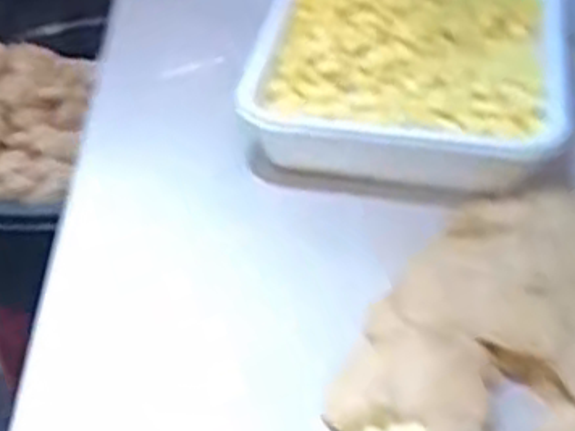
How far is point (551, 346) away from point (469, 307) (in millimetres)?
52

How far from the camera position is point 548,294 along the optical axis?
58.2 cm

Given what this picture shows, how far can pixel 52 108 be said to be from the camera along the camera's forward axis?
1227 mm

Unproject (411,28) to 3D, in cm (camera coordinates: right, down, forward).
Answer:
(10.4, -15.8, 82.7)

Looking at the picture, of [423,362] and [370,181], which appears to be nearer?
[423,362]

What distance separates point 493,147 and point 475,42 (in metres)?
0.19

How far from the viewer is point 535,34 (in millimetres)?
805

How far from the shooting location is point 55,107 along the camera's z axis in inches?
48.29

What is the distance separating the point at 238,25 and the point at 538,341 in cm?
43.9

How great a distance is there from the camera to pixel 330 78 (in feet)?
2.57

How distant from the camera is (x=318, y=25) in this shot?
0.82m

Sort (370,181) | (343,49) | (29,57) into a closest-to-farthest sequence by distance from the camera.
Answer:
(370,181), (343,49), (29,57)

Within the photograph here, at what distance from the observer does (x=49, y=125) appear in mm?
1225

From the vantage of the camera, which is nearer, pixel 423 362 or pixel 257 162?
pixel 423 362

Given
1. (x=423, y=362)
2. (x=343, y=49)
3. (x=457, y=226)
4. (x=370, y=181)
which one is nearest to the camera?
(x=423, y=362)

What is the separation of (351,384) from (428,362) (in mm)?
50

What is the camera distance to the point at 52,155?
117.5 centimetres

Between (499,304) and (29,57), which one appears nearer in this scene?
(499,304)

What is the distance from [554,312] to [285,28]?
0.34 metres

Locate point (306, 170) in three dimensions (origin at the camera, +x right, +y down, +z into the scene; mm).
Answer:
(13, -33, 717)

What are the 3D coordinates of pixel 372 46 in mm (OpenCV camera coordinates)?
(70, -141, 815)

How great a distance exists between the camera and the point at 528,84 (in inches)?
30.05
